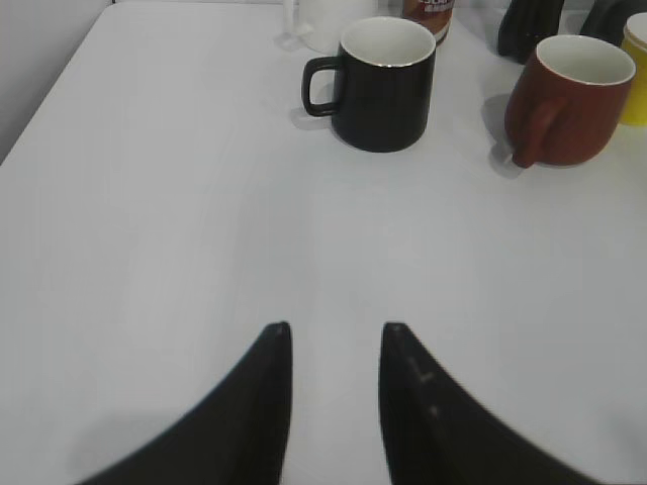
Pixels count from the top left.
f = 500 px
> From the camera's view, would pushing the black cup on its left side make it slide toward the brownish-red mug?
yes
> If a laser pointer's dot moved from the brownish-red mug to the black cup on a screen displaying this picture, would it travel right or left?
left
